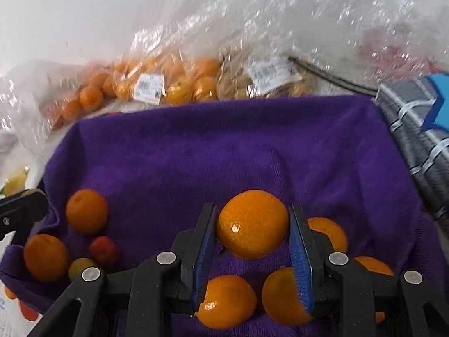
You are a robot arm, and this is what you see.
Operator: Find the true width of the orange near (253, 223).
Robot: About 3.2 cm
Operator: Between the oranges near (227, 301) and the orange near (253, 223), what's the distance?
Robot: About 5.3 cm
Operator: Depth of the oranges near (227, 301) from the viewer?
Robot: About 11.5 cm
